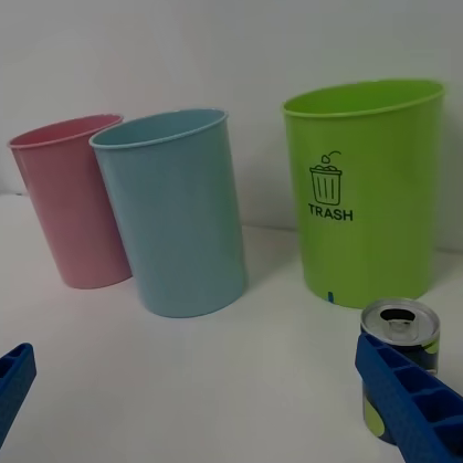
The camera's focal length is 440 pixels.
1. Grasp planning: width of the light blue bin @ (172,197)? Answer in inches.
5.5 in
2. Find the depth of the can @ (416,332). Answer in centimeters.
29.7 cm
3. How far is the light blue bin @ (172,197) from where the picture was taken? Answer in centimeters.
46.2 cm
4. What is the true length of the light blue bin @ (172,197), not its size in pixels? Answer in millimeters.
263 mm
